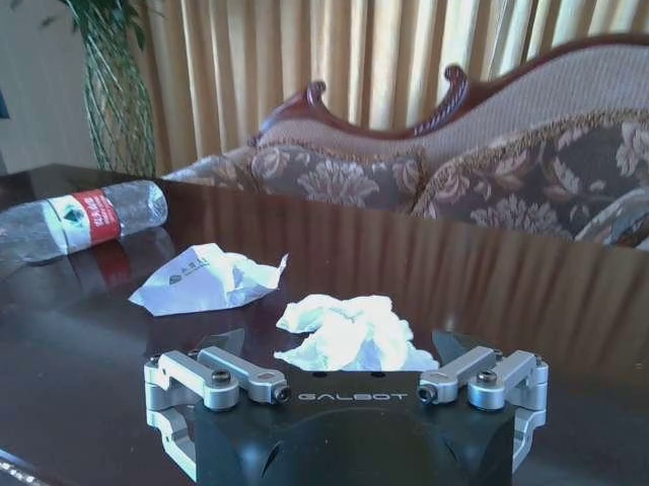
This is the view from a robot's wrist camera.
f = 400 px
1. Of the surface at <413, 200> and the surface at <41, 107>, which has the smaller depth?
the surface at <413, 200>
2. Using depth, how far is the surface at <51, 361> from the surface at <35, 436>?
6.8 centimeters
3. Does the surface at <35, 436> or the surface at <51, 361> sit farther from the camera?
the surface at <51, 361>
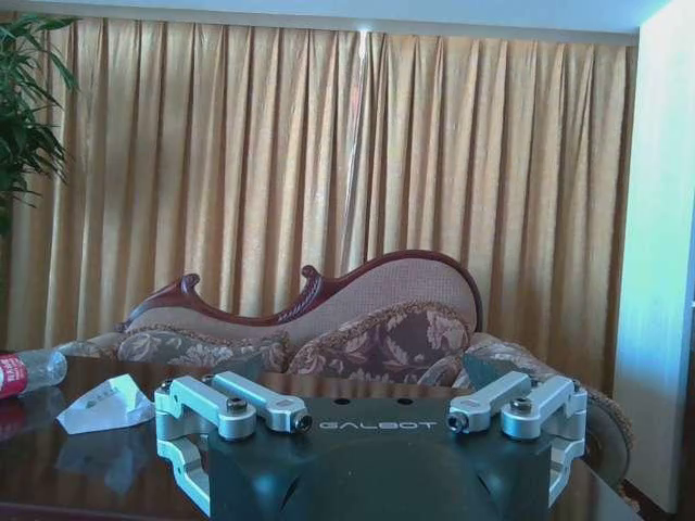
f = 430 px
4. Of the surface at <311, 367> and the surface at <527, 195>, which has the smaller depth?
the surface at <311, 367>
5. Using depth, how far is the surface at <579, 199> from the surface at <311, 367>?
190.3 centimeters
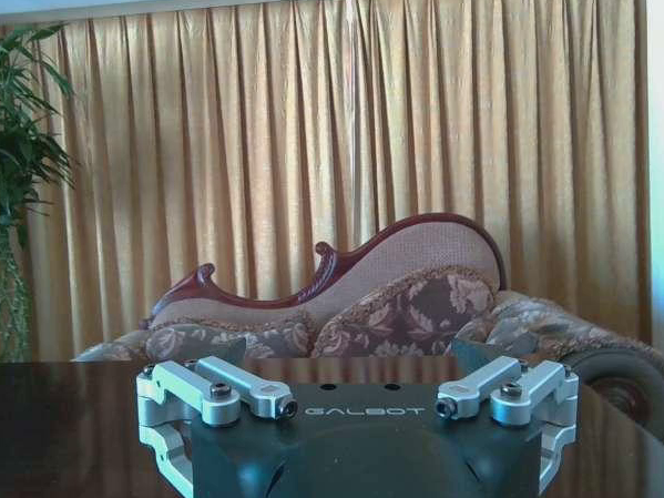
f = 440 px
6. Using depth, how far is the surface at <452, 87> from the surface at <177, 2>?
164.2 centimeters
